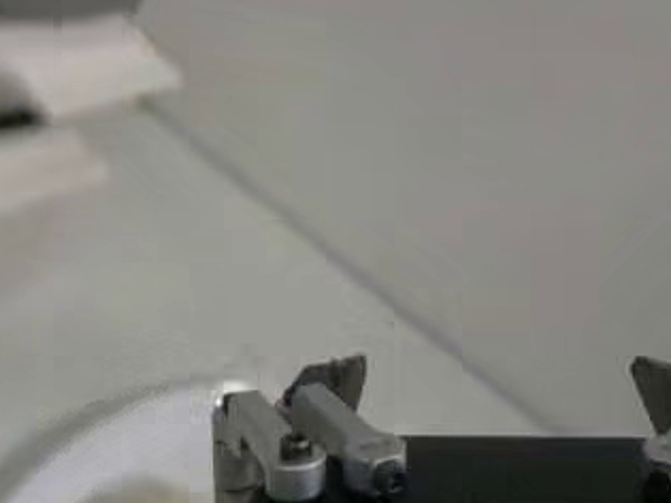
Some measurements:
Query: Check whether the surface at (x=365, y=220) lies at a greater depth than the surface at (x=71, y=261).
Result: Yes.
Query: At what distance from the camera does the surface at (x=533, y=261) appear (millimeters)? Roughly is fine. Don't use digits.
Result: Five hundred twenty-seven millimetres.
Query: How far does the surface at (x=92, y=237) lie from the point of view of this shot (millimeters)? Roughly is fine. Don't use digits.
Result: Five hundred millimetres.
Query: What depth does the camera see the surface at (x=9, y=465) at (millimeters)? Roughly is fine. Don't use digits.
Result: Three hundred eighty-four millimetres.
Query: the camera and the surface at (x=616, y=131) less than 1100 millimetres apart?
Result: Yes.
